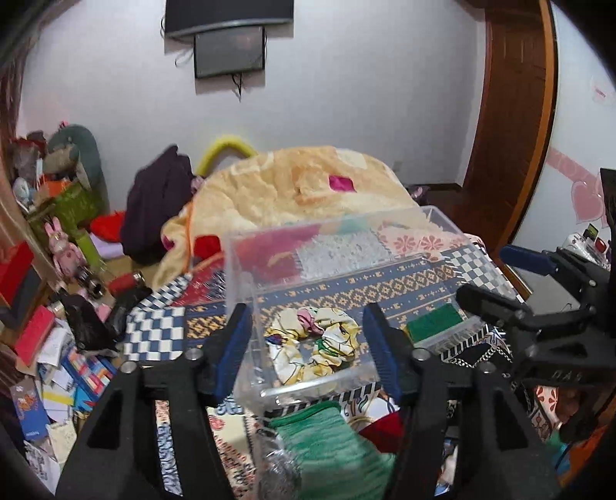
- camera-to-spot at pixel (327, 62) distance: 113.2 cm.
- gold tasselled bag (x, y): Not in frame.
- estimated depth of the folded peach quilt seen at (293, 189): 70.1 cm.
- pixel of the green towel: (335, 442)
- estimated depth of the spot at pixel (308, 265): 27.6 cm.
